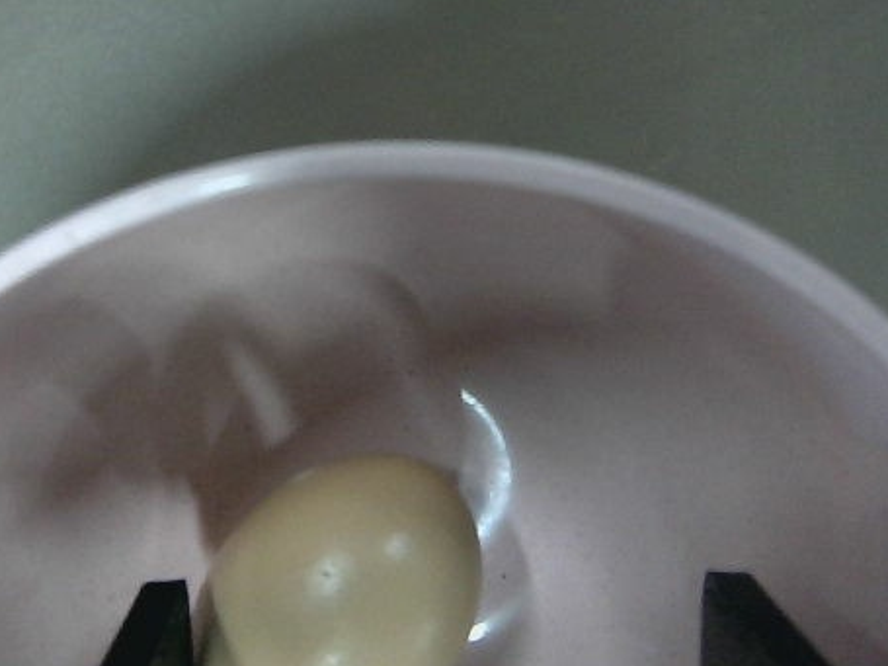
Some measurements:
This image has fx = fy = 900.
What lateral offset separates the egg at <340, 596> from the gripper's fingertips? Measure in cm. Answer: Left by 1.7 centimetres
